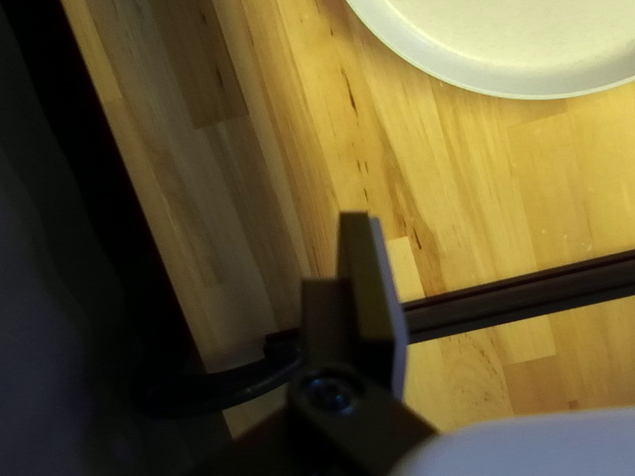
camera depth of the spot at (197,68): 0.46 metres
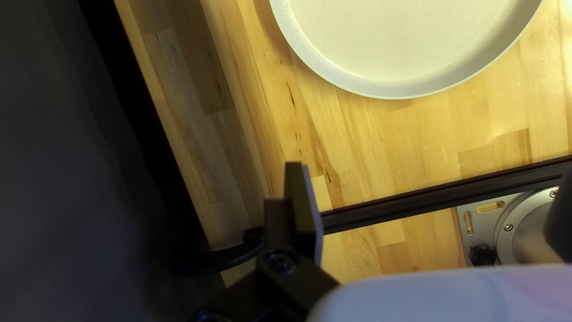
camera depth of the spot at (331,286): 0.09 metres
